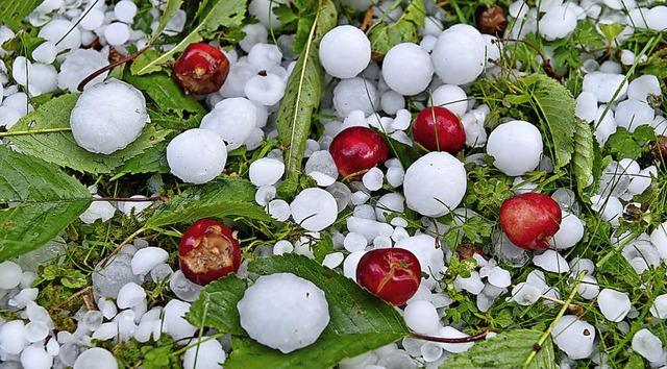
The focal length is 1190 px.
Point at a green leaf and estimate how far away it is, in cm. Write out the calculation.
Position in the image: (66, 142)
Edges: (9, 129), (162, 140)
Size in the image = sqrt((162 - 9)^2 + (140 - 129)^2) = 153 px
Physical size ≈ 6.0 cm
Distance = focal length * physical size / size in the image = 1190 * 6.0 / 153 = 46.7 cm
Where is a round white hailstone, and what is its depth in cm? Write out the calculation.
Position in the image: (283, 312)
Edges: (237, 305), (328, 317)
Size in the image = sqrt((328 - 237)^2 + (317 - 305)^2) = 92 px
Physical size ≈ 3.2 cm
Distance = focal length * physical size / size in the image = 1190 * 3.2 / 92 = 41.4 cm
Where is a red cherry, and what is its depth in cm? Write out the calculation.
Position in the image: (208, 251)
Edges: (192, 280), (224, 225)
Size in the image = sqrt((224 - 192)^2 + (280 - 225)^2) = 64 px
Physical size ≈ 2.3 cm
Distance = focal length * physical size / size in the image = 1190 * 2.3 / 64 = 42.8 cm
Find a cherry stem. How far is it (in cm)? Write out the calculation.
Position in the image: (450, 339)
Edges: (410, 337), (486, 336)
Size in the image = sqrt((486 - 410)^2 + (337 - 336)^2) = 76 px
Physical size ≈ 2.8 cm
Distance = focal length * physical size / size in the image = 1190 * 2.8 / 76 = 43.8 cm
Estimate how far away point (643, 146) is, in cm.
48.5
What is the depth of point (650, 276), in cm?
44.8
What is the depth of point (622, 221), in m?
0.46
